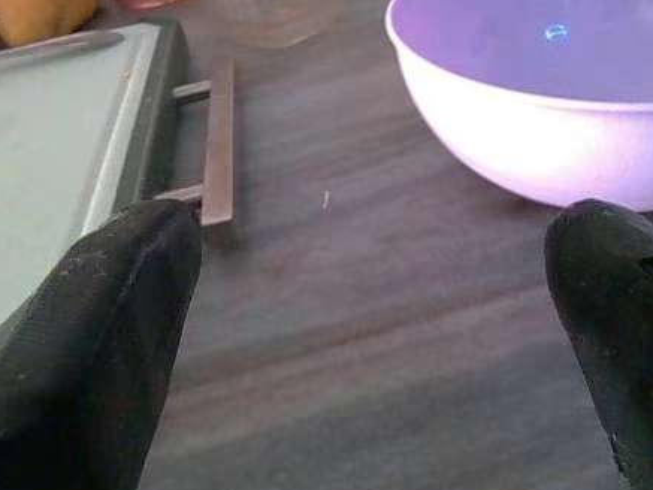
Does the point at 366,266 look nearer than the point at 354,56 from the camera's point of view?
Yes

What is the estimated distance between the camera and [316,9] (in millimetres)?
341

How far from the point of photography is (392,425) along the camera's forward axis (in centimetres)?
15.9

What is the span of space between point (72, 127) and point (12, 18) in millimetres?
152

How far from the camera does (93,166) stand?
0.795 ft

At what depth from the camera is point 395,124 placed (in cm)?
25.9

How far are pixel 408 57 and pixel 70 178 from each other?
0.143 m

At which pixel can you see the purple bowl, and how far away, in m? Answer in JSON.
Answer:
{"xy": [616, 51], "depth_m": 0.229}

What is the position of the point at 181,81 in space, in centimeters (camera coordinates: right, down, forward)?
(-7.6, -8.6, 32.1)

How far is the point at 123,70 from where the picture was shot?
0.308m

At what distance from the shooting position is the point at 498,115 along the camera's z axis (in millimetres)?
153

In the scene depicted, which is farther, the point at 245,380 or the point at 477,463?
the point at 245,380

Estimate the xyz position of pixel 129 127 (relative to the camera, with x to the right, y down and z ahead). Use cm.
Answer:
(-8.4, -5.0, 26.1)

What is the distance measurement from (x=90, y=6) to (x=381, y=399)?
376 mm

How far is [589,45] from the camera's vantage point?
0.233m

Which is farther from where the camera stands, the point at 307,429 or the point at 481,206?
the point at 481,206

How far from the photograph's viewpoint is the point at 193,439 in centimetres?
16.6

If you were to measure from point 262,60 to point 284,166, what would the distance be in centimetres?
11.0
